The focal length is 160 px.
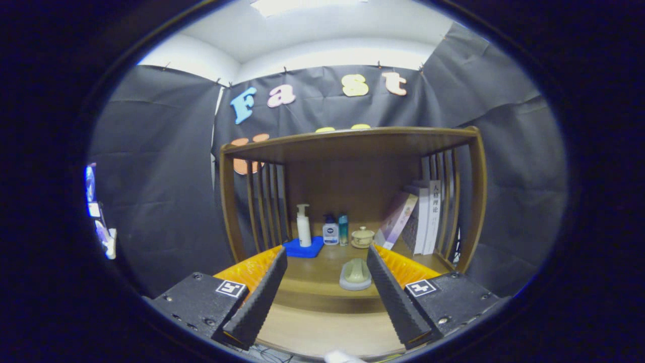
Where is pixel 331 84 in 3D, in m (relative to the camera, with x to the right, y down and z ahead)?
(0.032, -0.864, 1.006)

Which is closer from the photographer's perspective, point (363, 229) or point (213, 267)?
point (363, 229)

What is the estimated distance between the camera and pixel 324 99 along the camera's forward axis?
3.309 feet

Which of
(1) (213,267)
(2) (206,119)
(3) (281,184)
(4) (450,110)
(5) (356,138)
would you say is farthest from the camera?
(2) (206,119)

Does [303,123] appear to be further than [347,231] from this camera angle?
Yes

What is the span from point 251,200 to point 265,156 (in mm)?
145

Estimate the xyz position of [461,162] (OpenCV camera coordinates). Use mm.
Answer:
(818, -148, 717)

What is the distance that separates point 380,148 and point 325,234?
0.400m

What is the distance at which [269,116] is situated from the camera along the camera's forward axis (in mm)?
1038

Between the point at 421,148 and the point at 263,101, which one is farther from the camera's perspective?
the point at 263,101

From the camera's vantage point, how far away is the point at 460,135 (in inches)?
8.56

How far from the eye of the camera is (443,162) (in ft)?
1.167

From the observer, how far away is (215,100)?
0.974 metres

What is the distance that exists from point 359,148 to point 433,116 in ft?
3.081

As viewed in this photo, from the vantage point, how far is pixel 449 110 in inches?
28.35

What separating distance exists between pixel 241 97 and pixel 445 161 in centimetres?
149.8

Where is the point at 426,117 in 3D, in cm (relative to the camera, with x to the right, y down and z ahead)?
(70.5, -53.8, 89.5)

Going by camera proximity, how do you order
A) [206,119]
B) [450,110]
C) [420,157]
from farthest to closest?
[206,119] → [450,110] → [420,157]

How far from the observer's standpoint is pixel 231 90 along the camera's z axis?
3.506 feet

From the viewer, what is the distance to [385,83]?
0.932 metres

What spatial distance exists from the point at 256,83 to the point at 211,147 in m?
0.752

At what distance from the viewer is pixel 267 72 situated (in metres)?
1.110

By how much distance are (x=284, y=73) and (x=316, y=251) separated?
1521 millimetres
